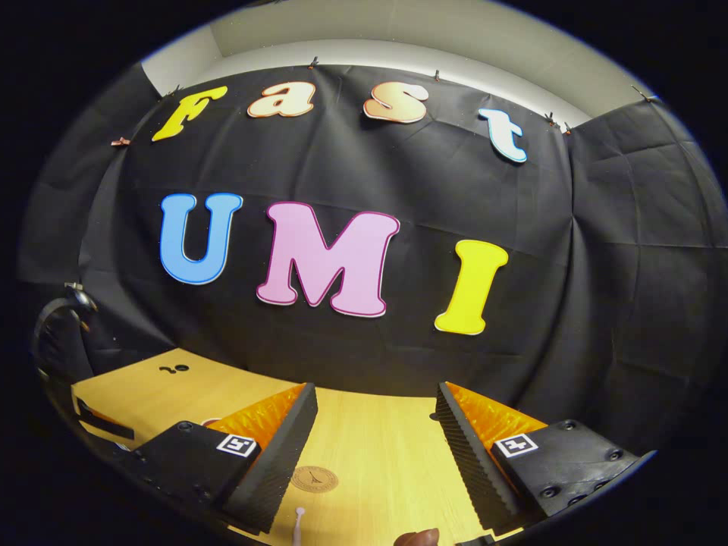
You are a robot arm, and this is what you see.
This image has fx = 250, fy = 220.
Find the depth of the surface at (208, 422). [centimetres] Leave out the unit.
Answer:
39.4
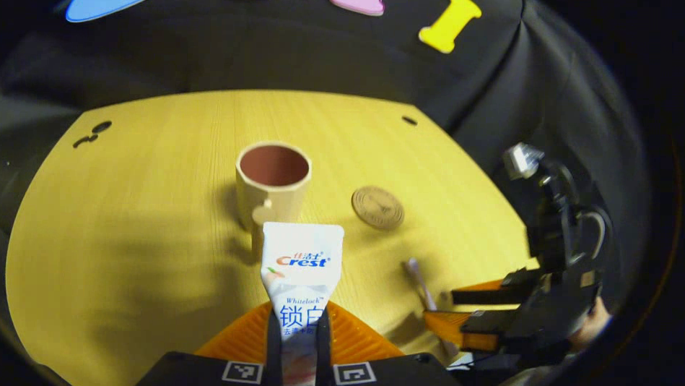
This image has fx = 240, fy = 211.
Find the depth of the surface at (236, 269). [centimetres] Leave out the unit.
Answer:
20.3
